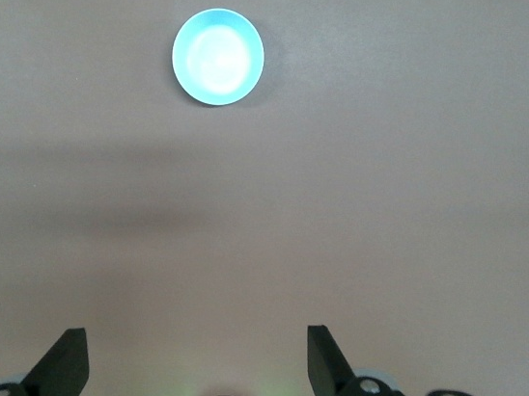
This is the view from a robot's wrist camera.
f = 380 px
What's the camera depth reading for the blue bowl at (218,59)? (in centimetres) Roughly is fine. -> Looks like 53 centimeters.
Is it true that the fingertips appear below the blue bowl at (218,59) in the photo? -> Yes.
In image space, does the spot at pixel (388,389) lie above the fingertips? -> No.
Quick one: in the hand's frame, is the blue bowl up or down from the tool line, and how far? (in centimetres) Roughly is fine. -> That's 21 centimeters up, gripper frame.
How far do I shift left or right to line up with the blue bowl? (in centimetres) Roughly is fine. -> 1 centimeter right, roughly.
